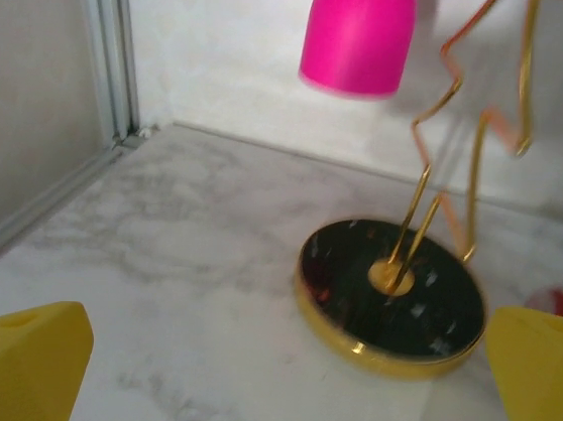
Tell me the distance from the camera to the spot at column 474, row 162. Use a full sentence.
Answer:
The distance between the lens and the spot at column 474, row 162 is 20.7cm.
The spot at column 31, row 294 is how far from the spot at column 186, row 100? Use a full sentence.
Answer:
The estimated distance from the spot at column 31, row 294 to the spot at column 186, row 100 is 30.5cm.
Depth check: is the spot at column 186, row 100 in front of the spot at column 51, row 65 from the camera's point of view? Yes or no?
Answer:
no
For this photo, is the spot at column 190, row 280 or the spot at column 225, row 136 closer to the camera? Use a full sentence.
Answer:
Between the spot at column 190, row 280 and the spot at column 225, row 136, the one more in the foreground is the spot at column 190, row 280.
